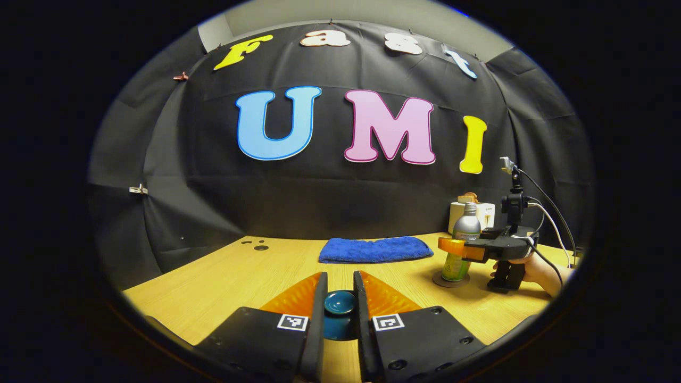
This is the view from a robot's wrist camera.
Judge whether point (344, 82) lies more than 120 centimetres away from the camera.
no
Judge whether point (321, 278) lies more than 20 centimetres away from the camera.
no
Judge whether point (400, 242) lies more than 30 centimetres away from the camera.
yes
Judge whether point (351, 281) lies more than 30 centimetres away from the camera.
yes
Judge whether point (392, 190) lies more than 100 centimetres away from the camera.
no
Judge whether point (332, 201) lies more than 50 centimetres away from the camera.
yes
